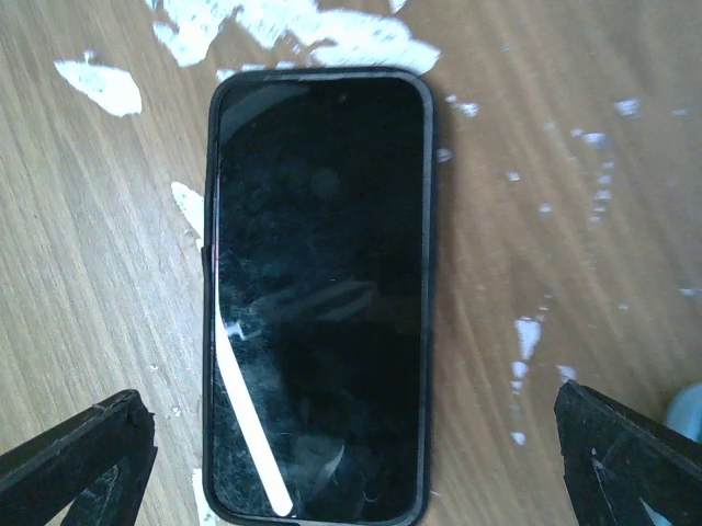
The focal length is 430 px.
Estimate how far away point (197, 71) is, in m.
0.155
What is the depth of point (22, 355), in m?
0.159
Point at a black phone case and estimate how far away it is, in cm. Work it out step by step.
Pixel: (378, 71)
Endpoints: (204, 295), (432, 297)
Size in the image = sqrt((432 - 204)^2 + (297 - 295)^2) = 228 px
Actual size ≈ 7.8 cm
Distance from the camera = focal length * actual size / size in the image = 430 * 7.8 / 228 = 14.7 cm
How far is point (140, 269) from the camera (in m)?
0.156
